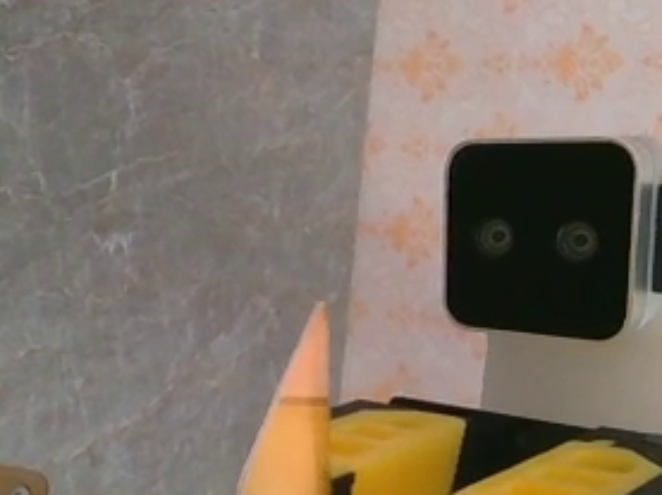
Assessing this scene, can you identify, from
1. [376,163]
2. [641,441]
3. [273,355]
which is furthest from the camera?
[376,163]

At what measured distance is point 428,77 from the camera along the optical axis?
825 millimetres

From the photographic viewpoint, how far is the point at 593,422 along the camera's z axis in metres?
0.20

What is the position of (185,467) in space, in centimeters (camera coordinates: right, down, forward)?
(-8.2, 12.3, 51.5)

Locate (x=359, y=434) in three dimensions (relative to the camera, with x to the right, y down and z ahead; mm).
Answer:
(5, 34, 168)

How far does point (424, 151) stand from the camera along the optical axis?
32.26 inches

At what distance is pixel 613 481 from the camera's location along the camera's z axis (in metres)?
0.15

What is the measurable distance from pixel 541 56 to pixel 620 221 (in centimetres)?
63.1

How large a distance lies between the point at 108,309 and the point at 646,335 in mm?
288

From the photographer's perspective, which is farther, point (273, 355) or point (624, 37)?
point (624, 37)

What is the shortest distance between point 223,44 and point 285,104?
9.8 centimetres

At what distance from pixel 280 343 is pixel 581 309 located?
0.45 metres

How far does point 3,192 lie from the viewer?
0.36 meters

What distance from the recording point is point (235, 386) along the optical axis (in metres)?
0.57

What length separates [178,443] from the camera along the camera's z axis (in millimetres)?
504

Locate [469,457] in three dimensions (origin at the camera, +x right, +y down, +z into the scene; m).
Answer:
(0.027, 0.041, 0.185)

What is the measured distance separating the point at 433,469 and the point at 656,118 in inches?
25.47

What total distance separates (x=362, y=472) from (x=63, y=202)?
0.28 meters

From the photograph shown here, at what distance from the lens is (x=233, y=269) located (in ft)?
1.83

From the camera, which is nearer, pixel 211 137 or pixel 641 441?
pixel 641 441

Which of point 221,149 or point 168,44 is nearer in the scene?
point 168,44

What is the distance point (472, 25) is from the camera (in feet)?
2.68

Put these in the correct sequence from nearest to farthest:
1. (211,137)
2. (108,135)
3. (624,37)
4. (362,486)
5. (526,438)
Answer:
1. (362,486)
2. (526,438)
3. (108,135)
4. (211,137)
5. (624,37)
